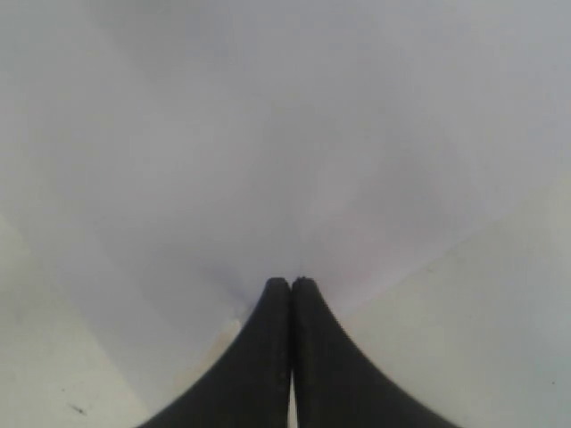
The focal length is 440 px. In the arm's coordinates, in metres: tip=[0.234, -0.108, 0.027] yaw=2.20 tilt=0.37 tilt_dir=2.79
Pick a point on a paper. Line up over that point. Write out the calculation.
Paper: pixel (268, 134)
Spot straight below the gripper: (273, 289)
Error right in the picture ≈ -0.001 m
Error up in the picture ≈ 0.048 m
Picture right, in the arm's axes = (cos(yaw), sin(yaw)) = (cos(2.20), sin(2.20)) = (-0.589, 0.808)
Picture up, in the arm's axes = (-sin(yaw), cos(yaw)) = (-0.808, -0.589)
Move = error right × picture right + error up × picture up = -0.001 × (-0.589, 0.808) + 0.048 × (-0.808, -0.589) = (-0.038, -0.029) m
Goal = tip + move = (0.234, -0.108) + (-0.038, -0.029) = (0.196, -0.137) m
Length of the move = √((-0.038)² + (-0.029)²) = 0.048 m
Lined up before the move (within 0.02 m)? 0.048 ≥ 0.02, so no
